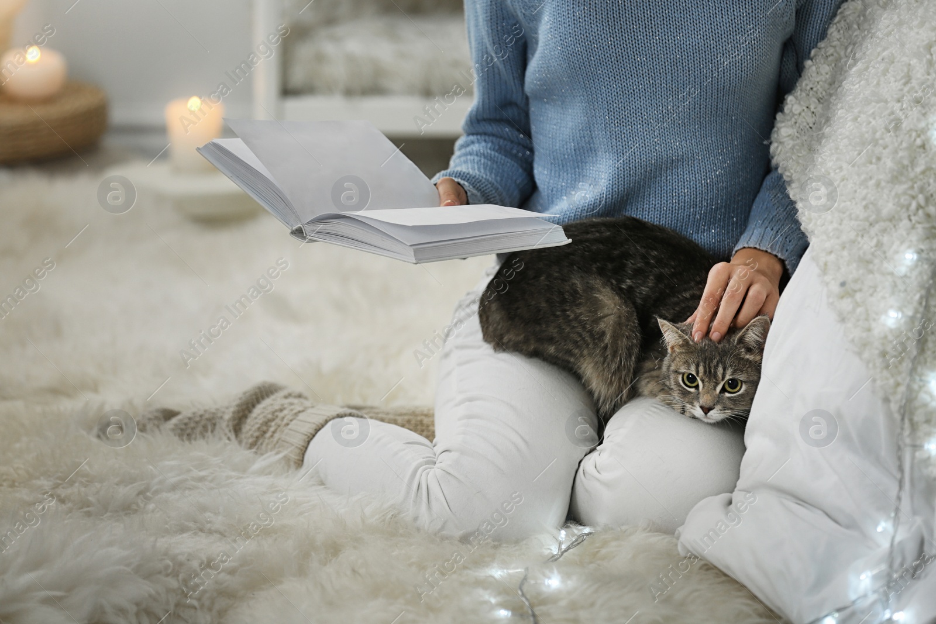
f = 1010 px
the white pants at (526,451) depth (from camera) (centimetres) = 89.1
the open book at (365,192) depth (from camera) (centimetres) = 86.7
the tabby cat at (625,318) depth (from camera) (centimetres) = 90.9
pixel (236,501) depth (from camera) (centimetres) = 88.6
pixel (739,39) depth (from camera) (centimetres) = 91.0
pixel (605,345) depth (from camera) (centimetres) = 90.8
